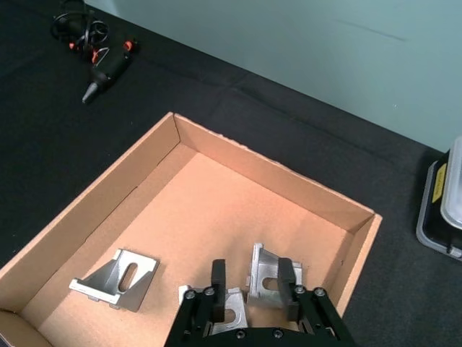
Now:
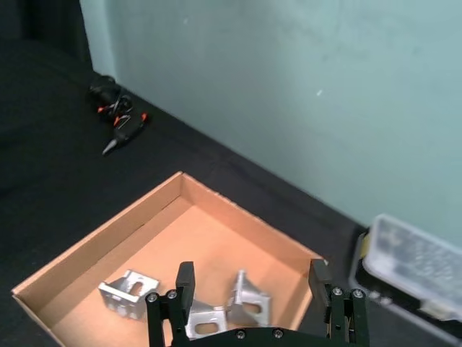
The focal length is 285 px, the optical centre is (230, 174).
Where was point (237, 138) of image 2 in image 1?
[260, 53]
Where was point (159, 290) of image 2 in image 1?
[160, 270]
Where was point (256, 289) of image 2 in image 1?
[282, 261]
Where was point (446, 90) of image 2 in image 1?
out of view
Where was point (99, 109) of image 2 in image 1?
[71, 45]
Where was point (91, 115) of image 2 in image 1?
[68, 55]
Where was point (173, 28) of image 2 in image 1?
out of view
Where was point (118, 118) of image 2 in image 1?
[95, 52]
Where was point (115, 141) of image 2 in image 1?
[95, 84]
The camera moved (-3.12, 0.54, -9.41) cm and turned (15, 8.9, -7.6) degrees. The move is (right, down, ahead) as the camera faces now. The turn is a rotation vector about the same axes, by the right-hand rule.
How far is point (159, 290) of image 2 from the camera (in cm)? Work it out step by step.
Same point in image 1: (160, 270)
Lens distortion: small
Without the rotation = (160, 270) rotated by (-15, -8.9, 7.6) degrees = (77, 357)
Disparity in x = 77 - 159 = -82 px
Pixels from centre = 77 - 230 = -153 px
Depth = (focal length · move right - pixels from centre · move ahead) / disparity = (285 · (-3.12) - (-153) · (-9.41)) / (-82) = (-889.2 - 1439.73) / (-82) = -2328.93 / (-82) = 28.4 cm
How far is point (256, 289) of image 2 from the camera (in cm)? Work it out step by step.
Same point in image 1: (282, 261)
Lens distortion: small
Without the rotation = (282, 261) rotated by (-15, -8.9, 7.6) degrees = (222, 354)
Disparity in y = 354 - 289 = 65 px
Pixels from centre = 354 - 174 = 180 px
Depth = (focal length · move down - pixels from centre · move ahead) / disparity = (285 · 0.54 - 180 · (-9.41)) / 65 = (153.9 - (-1693.8)) / 65 = 1847.7 / 65 = 28.4 cm
